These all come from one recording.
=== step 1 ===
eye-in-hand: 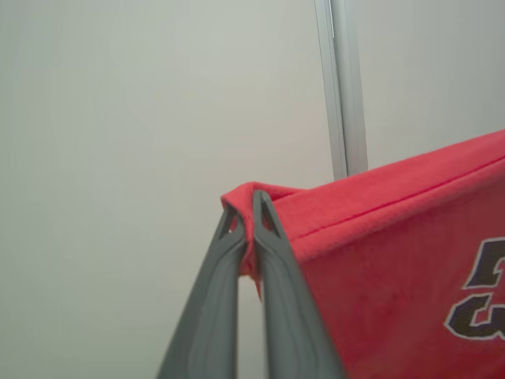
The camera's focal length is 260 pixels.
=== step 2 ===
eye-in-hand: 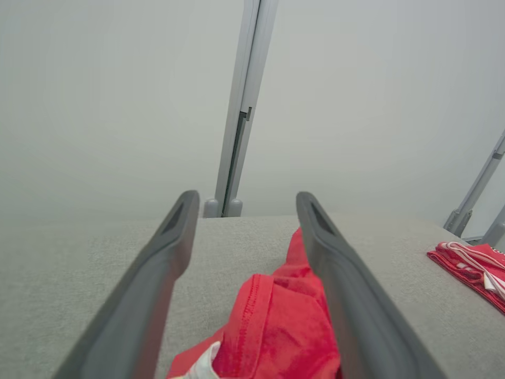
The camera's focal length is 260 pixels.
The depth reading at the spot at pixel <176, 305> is 10.1 inches.
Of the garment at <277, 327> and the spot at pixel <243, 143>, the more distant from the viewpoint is the spot at pixel <243, 143>.
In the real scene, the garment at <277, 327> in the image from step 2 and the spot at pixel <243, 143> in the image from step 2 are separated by 20.9 inches, point to point.
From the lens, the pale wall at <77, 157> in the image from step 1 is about 15.7 inches away.
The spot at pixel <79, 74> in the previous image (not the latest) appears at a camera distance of 15.6 inches.
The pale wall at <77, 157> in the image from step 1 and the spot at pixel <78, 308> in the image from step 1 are 9.7 inches apart.
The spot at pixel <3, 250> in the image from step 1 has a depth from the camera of 15.4 inches.
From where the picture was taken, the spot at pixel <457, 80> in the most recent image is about 30.0 inches away.
